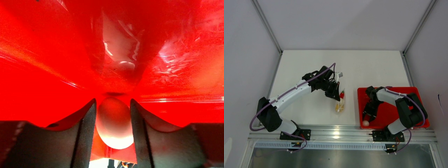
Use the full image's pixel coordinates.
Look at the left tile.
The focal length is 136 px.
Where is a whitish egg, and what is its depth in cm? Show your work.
Location: (114, 126)
Endpoints: (110, 98), (116, 148)
Size in the image = sqrt((116 - 110)^2 + (148 - 98)^2) = 50 px
True size ≈ 5.5 cm
Depth = focal length * true size / size in the image = 136 * 5.5 / 50 = 15.0 cm
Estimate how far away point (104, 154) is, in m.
0.176
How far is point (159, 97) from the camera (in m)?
0.167
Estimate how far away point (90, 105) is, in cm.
12.3
